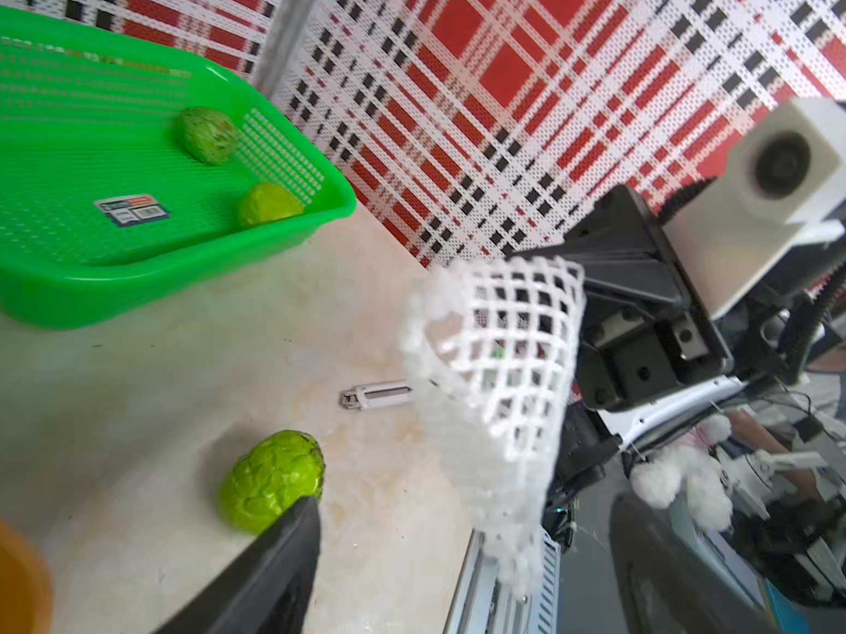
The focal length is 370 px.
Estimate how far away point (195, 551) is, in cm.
25.4
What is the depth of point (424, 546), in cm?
36.7
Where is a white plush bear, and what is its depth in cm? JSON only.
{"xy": [679, 465], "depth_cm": 73.2}
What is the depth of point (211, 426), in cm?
30.7
